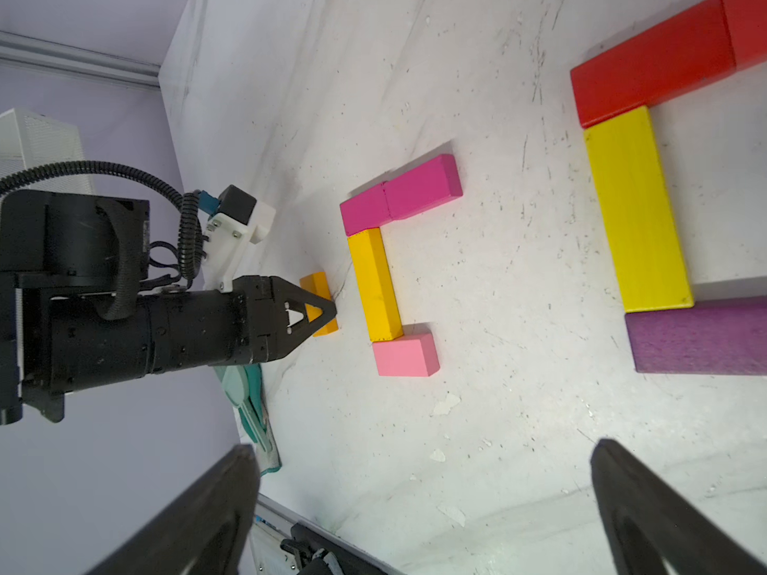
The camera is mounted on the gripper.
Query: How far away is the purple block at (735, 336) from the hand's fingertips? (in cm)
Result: Roughly 15.0 cm.
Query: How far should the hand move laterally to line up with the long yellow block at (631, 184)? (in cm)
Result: Around 10.1 cm right.
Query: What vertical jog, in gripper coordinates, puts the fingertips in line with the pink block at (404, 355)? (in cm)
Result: Go 11.0 cm down.
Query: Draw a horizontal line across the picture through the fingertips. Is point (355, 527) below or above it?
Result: In the picture, point (355, 527) is below the fingertips.
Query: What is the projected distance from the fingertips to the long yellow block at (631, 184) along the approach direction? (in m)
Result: 0.108 m from the fingertips.
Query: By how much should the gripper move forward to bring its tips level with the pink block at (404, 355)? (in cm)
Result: About 16.7 cm, forward only.
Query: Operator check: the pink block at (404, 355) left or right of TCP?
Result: I'm going with left.
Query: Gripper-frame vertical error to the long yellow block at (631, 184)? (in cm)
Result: It's 4.2 cm up in the gripper's frame.
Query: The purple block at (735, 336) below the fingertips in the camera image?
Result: No.
